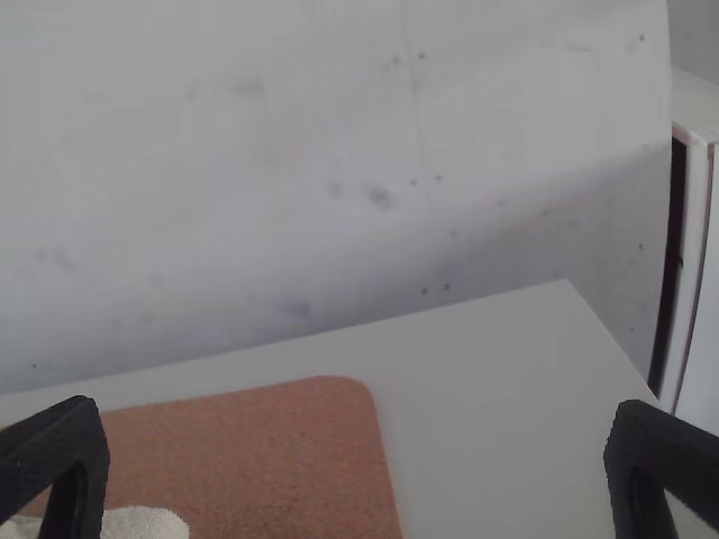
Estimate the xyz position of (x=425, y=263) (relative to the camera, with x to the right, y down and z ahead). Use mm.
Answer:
(79, -27, 851)

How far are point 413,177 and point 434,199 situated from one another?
1.65 inches

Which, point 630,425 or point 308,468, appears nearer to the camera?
point 630,425

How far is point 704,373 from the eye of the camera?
0.968 metres

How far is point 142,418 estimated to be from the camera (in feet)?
1.439

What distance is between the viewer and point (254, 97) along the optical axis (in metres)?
0.709

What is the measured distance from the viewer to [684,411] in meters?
1.009

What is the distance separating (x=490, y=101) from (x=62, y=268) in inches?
24.22

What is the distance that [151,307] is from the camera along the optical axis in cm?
80.6

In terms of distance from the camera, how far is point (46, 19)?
59.5cm

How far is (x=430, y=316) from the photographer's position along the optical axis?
520mm

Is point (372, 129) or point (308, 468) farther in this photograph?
point (372, 129)

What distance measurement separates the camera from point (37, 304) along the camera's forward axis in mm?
763

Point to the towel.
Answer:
(146, 523)

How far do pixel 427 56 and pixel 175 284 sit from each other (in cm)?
44.3

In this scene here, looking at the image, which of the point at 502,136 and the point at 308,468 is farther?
the point at 502,136

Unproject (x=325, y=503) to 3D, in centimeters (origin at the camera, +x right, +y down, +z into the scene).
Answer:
(-2.5, 13.1, 34.7)

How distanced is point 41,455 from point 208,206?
0.713m
